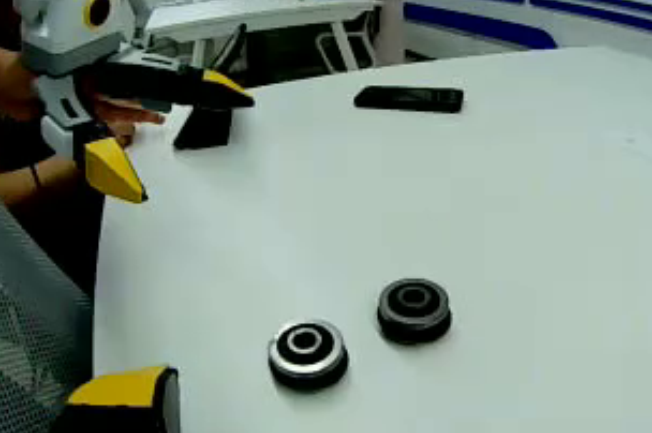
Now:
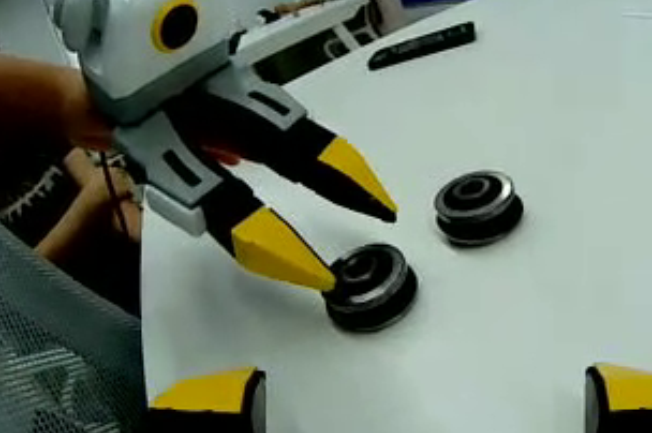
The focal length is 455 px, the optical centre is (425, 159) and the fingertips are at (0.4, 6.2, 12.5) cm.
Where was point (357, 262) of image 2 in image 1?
[303, 333]
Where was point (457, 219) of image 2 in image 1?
[395, 322]
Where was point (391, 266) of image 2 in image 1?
[331, 347]
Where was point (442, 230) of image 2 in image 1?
[379, 323]
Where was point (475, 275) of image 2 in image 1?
[398, 372]
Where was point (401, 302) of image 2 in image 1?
[332, 378]
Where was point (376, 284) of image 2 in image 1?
[316, 359]
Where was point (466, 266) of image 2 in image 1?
[392, 361]
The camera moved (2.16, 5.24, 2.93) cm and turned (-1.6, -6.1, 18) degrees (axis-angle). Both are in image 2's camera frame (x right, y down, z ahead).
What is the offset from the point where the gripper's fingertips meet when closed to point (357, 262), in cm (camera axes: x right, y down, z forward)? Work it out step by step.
Match in image 1: (303, 333)
Lens distortion: too large to triangulate
Estimated depth ≈ 20.8 cm
Right of the camera = (x − centre x) × depth / focal length = (357 − 425) × 20.8 / 455 = -3.1 cm
Down from the camera = (y − centre y) × depth / focal length = (262 − 159) × 20.8 / 455 = 4.7 cm
Offset = (right, down, depth) − fingertips = (-3.1, 4.7, 20.8) − (0.4, 6.2, 12.5) = (-3.5, -1.5, 8.3) cm
Between the fingers? no
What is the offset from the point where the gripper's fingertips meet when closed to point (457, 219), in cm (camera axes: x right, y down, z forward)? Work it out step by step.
Match in image 1: (395, 322)
Lens distortion: too large to triangulate
Estimated depth ≈ 21.8 cm
Right of the camera = (x − centre x) × depth / focal length = (457 − 425) × 21.8 / 455 = 1.5 cm
Down from the camera = (y − centre y) × depth / focal length = (219 − 159) × 21.8 / 455 = 2.9 cm
Offset = (right, down, depth) − fingertips = (1.5, 2.9, 21.8) − (0.4, 6.2, 12.5) = (1.1, -3.3, 9.3) cm
Between the fingers? no
